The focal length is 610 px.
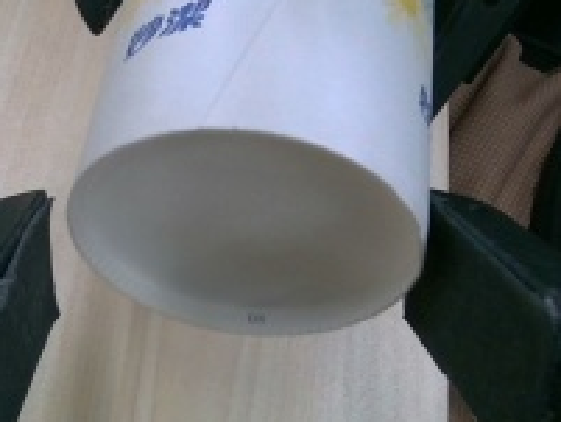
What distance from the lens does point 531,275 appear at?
0.073 metres

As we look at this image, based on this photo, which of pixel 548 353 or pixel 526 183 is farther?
pixel 526 183

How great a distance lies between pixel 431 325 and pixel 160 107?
0.165ft

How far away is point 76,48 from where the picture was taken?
0.172 metres

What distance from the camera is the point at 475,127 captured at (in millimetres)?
307

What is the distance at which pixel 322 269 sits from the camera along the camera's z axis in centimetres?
8.2

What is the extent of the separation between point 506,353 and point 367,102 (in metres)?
0.033

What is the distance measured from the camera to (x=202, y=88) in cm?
6.5

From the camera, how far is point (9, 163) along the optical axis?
154 millimetres

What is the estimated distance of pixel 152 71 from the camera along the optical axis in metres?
0.069

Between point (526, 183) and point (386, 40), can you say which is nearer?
point (386, 40)

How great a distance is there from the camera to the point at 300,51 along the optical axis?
0.226 ft

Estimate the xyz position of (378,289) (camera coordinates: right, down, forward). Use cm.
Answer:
(1.2, 1.0, 8.4)

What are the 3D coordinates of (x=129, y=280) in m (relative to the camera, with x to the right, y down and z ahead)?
(-0.025, 0.012, 0.100)

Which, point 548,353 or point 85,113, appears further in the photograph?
point 85,113

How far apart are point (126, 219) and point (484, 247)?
0.048 meters

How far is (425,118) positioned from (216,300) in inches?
1.79

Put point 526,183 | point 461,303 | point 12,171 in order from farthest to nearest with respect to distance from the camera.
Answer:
point 526,183 → point 12,171 → point 461,303

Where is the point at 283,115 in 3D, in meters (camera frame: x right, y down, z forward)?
(0.000, -0.010, 0.064)

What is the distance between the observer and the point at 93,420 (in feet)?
0.467

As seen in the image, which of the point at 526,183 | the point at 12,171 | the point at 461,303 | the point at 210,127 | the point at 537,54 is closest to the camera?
the point at 210,127

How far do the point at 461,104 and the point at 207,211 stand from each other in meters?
0.262
